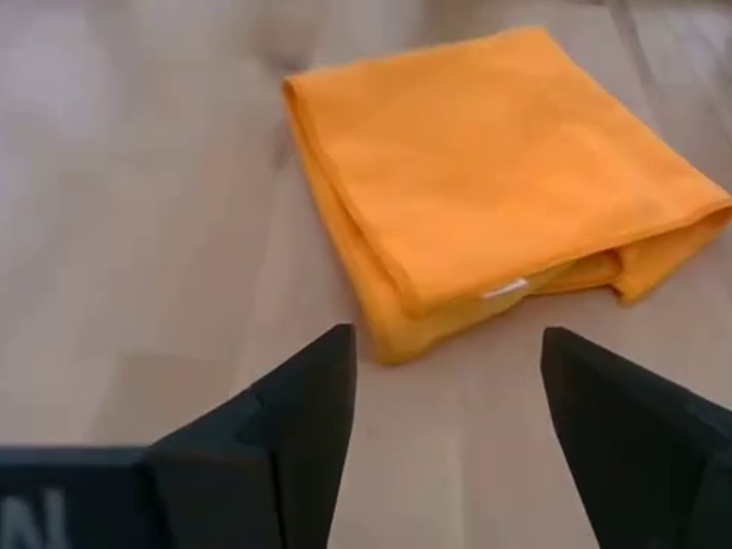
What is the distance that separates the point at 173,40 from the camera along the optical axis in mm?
358

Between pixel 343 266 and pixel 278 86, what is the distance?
155 millimetres

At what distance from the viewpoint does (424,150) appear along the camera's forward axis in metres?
0.266

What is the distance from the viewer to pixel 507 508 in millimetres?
181

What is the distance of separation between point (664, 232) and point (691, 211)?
2.0 centimetres

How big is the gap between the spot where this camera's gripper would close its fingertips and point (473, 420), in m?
0.105

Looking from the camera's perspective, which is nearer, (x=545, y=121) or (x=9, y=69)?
(x=545, y=121)

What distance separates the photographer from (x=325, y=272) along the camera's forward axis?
0.797 feet

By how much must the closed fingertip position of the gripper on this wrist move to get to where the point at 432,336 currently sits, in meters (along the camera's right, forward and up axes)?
(0.010, 0.104, -0.008)

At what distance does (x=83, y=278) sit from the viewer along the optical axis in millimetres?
237

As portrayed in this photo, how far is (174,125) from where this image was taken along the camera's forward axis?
0.996ft

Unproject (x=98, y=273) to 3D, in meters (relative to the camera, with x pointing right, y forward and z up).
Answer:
(-0.124, 0.239, 0.000)

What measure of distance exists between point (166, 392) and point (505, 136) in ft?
0.700

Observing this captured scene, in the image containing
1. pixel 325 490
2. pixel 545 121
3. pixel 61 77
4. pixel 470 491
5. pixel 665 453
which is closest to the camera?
pixel 665 453

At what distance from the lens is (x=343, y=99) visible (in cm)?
28.6

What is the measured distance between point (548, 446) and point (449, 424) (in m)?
0.041

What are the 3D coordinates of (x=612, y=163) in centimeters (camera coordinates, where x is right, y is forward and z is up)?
(13.4, 25.9, 6.0)

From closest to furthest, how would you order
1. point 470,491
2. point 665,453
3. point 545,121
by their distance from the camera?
1. point 665,453
2. point 470,491
3. point 545,121

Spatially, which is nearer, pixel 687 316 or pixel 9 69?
pixel 687 316

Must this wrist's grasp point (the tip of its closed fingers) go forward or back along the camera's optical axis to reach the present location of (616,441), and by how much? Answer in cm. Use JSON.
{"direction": "back", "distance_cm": 3.8}

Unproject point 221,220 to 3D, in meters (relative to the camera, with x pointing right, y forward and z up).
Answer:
(-0.074, 0.261, 0.028)

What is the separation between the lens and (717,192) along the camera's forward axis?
0.817 feet

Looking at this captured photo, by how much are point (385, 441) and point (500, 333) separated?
74 millimetres

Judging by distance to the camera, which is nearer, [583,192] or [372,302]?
[372,302]

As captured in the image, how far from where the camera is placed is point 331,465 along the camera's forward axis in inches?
3.63

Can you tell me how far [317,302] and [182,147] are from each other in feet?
0.441

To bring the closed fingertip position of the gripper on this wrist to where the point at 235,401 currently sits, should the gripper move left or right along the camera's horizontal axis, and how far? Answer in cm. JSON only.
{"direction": "left", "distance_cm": 3.8}
